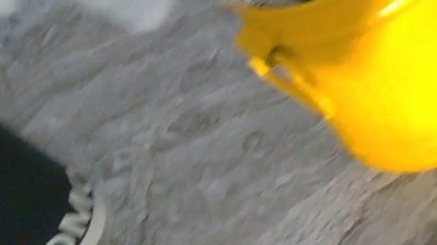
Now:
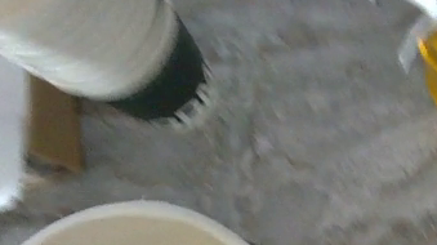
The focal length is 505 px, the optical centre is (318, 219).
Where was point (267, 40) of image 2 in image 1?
[159, 138]
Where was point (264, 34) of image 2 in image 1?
[157, 132]
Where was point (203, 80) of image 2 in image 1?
[73, 196]
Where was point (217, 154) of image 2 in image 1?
out of view
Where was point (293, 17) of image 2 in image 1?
[184, 106]
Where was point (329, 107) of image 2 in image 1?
[225, 194]
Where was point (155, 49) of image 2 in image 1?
out of view
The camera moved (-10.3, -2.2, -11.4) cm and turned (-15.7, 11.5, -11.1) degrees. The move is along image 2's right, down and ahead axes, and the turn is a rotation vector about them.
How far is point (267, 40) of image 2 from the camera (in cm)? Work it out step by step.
In image 1: (159, 138)
Lens distortion: small
Without the rotation = (159, 138) rotated by (15.7, -11.5, 11.1) degrees = (53, -77)
Disparity in x = 53 − 267 = -214 px
Pixels from centre = 53 − 318 = -265 px
Depth = (focal length × move right − pixels from centre × move ahead) / disparity = (505 × (-10.3) − (-265) × (-11.4)) / (-214) = (-5201.5 − 3021) / (-214) = -8222.5 / (-214) = 38.4 cm
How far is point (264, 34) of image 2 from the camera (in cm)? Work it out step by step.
In image 1: (157, 132)
Lens distortion: small
Without the rotation = (157, 132) rotated by (15.7, -11.5, 11.1) degrees = (51, -86)
Disparity in x = 51 − 264 = -213 px
Pixels from centre = 51 − 318 = -267 px
Depth = (focal length × move right − pixels from centre × move ahead) / disparity = (505 × (-10.3) − (-267) × (-11.4)) / (-213) = (-5201.5 − 3043.8) / (-213) = -8245.3 / (-213) = 38.7 cm
